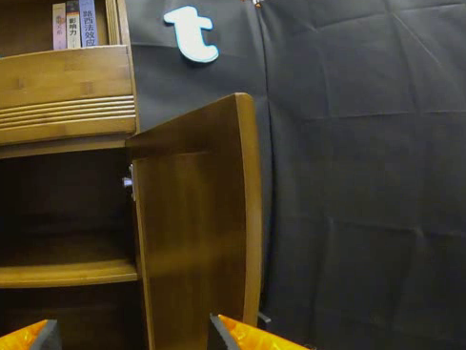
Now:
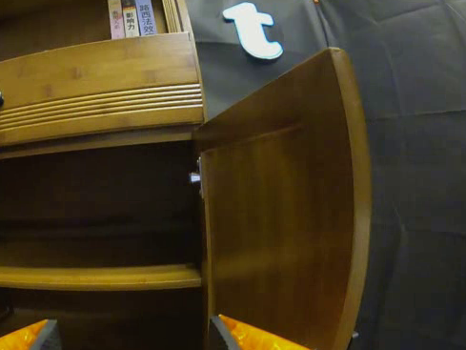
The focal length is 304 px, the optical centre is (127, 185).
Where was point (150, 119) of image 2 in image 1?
[86, 129]
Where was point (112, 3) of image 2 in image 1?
[57, 7]
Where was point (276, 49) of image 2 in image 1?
[212, 52]
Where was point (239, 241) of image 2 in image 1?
[166, 242]
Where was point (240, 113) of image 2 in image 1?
[165, 132]
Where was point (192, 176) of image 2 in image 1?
[125, 181]
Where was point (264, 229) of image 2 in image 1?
[184, 231]
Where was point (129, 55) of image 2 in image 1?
[69, 67]
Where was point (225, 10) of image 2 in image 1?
[166, 14]
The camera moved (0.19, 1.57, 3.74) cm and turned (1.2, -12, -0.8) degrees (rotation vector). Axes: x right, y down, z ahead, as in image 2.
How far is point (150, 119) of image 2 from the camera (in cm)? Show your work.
Match in image 1: (86, 129)
Lens distortion: too large to triangulate
Depth ~ 38.7 cm
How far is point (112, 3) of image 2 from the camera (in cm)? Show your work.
Match in image 1: (57, 7)
Lens distortion: too large to triangulate
Depth ~ 63.0 cm
